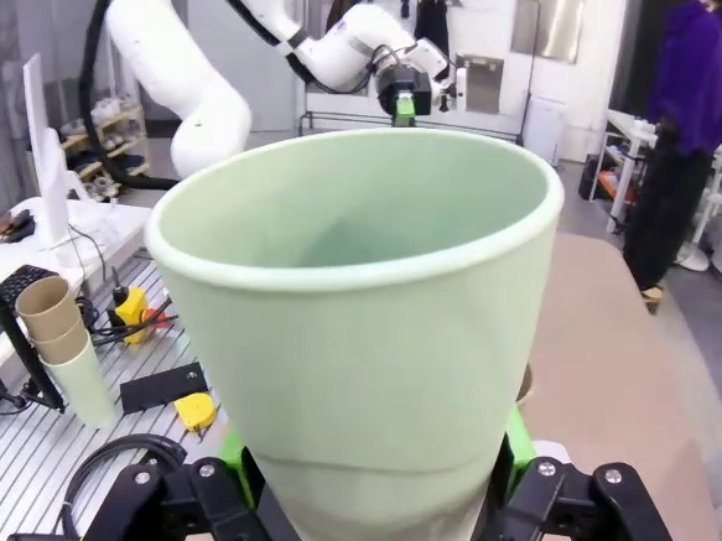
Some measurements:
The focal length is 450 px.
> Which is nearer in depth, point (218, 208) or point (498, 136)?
Point (218, 208) sits closer.
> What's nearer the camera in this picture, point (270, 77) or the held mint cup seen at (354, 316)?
Looks like the held mint cup seen at (354, 316).
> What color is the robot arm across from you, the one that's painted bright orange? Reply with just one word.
White
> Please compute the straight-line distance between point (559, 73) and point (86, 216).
It comes to 3.87 m.
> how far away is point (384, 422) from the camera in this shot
Estimated at 0.07 m.
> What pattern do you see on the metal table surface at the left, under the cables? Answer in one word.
Stripes
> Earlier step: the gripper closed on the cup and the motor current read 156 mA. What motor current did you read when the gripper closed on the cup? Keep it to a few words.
It read 156 mA.
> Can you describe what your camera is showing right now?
My gripper is holding a pale green cup up close, with a white robot arm behind it, a table with stacked cups and cables on the left, and a person in purple on the right.
